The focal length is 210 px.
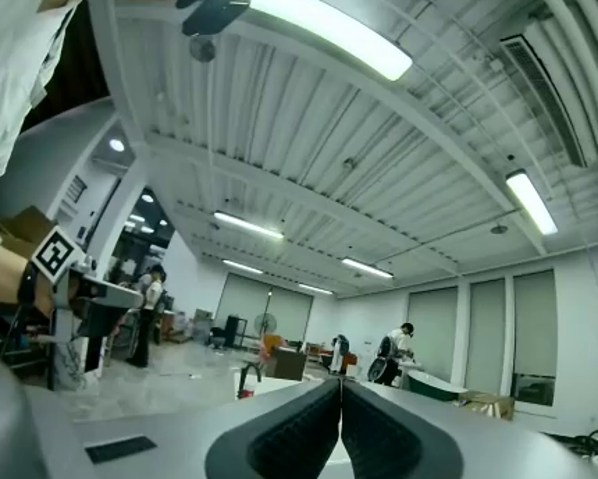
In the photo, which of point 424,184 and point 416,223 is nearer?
point 424,184

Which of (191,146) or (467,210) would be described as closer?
(467,210)

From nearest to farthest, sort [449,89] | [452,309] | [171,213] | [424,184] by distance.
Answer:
1. [449,89]
2. [424,184]
3. [452,309]
4. [171,213]

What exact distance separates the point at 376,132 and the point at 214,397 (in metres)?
3.54

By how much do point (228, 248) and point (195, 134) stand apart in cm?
328.4

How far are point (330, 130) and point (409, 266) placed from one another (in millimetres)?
3451

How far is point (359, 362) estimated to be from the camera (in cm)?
508.5

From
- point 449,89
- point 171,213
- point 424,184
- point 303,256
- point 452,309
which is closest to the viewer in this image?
point 449,89

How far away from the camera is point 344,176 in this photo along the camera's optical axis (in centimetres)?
245.5

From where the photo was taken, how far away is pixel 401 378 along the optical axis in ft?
10.89

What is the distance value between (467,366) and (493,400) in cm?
179.5

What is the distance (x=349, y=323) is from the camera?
18.943 feet

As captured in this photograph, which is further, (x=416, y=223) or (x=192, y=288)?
(x=192, y=288)

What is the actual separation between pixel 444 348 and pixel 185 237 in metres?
6.43

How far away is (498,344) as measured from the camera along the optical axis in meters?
2.23

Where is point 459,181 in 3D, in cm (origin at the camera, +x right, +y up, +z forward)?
(167.9, 69.4, 185.3)

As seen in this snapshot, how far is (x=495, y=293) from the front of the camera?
2.68 m

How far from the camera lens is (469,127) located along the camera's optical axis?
4.379 ft

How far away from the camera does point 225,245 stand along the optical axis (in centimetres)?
531.6

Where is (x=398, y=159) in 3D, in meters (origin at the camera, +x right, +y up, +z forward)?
(0.969, 0.846, 1.954)

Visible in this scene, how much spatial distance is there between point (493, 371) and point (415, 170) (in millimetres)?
3482

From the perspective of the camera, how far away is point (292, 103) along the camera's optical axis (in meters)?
1.81

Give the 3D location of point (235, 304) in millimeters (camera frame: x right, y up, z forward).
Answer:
(-1617, -1564, 5126)
